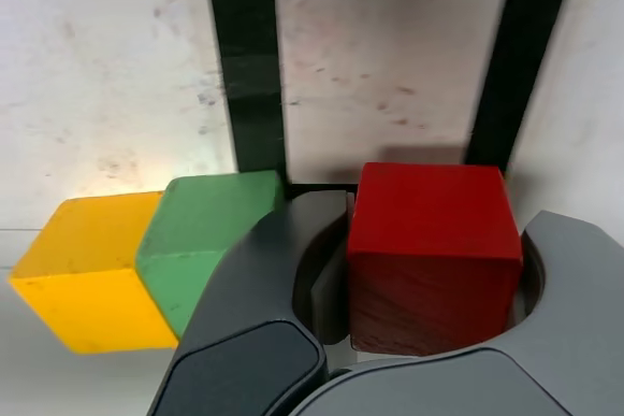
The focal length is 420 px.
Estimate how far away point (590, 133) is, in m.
0.143
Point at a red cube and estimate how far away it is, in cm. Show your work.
Location: (434, 255)
Opposite edges: (347, 257), (522, 262)
Size in pixels = √((522 - 347)² + (262 - 257)²) = 175 px
True size ≈ 3.8 cm
Depth = focal length · true size / size in pixels = 420 · 3.8 / 175 = 9.1 cm
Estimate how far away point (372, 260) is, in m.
0.096
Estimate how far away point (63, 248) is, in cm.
13.5
